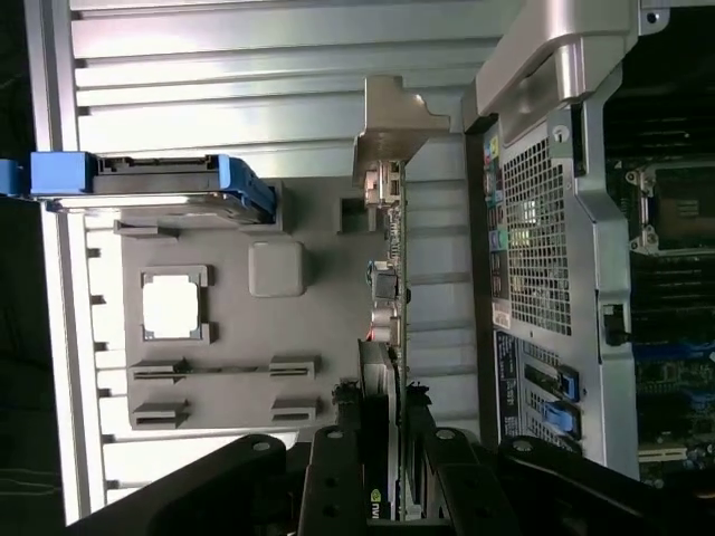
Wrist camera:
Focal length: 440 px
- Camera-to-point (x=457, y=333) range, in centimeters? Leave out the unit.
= 37.4
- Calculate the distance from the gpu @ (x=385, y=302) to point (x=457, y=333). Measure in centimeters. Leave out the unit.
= 23.8
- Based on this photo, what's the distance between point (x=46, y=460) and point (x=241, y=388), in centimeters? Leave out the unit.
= 119.3
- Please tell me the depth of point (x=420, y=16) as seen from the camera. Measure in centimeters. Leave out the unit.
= 36.9
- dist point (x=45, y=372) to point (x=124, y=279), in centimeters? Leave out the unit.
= 107.1
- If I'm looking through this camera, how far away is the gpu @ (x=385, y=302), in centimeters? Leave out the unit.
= 15.3
